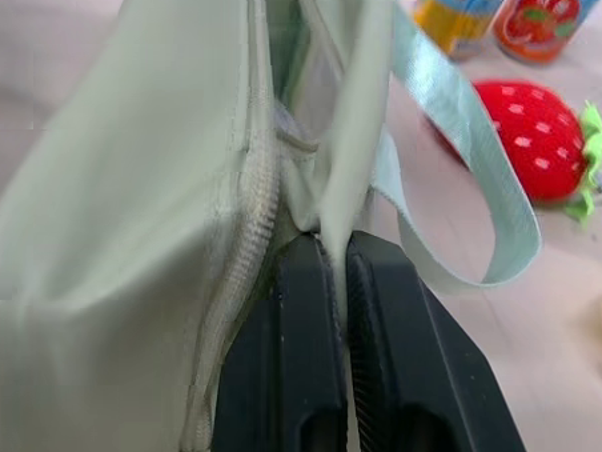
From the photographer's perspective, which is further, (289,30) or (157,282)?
(289,30)

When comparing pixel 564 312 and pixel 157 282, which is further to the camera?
pixel 564 312

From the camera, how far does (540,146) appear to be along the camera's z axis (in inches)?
12.84

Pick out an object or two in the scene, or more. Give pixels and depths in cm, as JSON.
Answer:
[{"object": "sage-green fabric pouch", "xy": [131, 234], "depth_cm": 9.4}]

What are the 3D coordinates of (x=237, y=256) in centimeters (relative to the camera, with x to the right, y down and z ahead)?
(-1.1, 0.5, 8.9)

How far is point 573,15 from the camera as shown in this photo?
42.8cm

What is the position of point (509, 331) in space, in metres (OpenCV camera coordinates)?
(0.107, 0.054, 0.279)

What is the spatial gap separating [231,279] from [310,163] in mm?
26

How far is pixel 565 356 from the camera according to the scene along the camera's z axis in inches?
10.97

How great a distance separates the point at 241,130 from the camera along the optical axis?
0.332ft

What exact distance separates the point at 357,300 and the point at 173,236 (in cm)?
3.3

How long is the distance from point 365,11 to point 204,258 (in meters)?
0.08

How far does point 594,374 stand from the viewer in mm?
277

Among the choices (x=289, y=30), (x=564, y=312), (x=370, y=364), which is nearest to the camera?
(x=370, y=364)

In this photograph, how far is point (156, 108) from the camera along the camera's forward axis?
4.39 inches

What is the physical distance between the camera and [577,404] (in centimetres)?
26.6

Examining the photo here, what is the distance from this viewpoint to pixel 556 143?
328 millimetres

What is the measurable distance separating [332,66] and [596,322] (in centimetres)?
24.7
